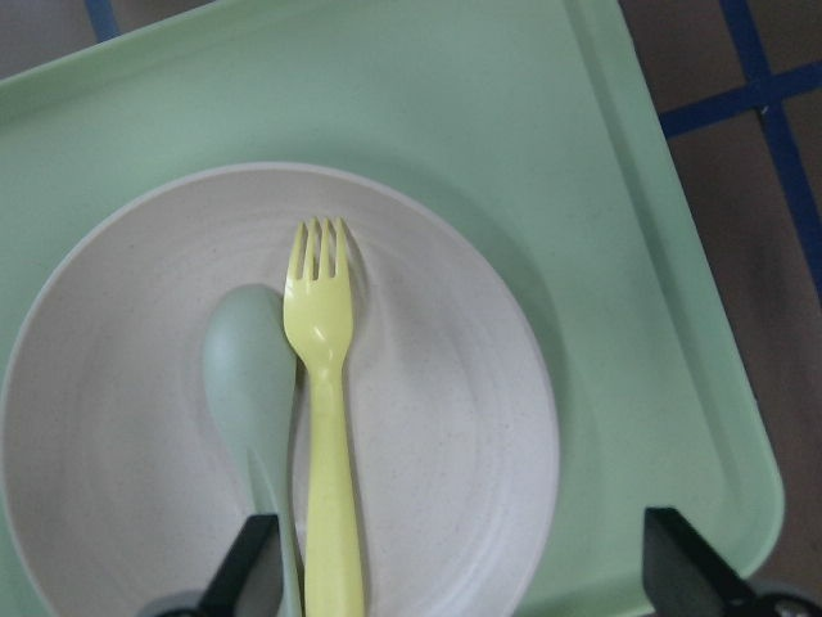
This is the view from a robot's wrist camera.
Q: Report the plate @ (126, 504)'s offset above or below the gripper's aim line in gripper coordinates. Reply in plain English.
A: The up/down offset of the plate @ (126, 504) from the tool axis, in the gripper frame, is 2.8 cm down.
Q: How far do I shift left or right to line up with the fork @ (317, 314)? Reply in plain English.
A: Compared with the fingertips, the fork @ (317, 314) sits off to the side by 4.8 cm left.
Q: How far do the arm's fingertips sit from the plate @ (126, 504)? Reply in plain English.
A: The Euclidean distance from the gripper fingertips to the plate @ (126, 504) is 15.0 cm.
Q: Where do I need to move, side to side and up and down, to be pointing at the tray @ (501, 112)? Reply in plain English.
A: The planar move that aligns the end effector with the tray @ (501, 112) is 2.2 cm right and 12.7 cm up.
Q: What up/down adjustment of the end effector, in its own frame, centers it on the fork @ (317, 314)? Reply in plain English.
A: In the gripper's own frame, the vertical correction needed to align with the fork @ (317, 314) is 5.0 cm up.
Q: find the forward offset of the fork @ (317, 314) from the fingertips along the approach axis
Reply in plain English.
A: The fingertips would draw even with the fork @ (317, 314) after a forward move of 6.5 cm.
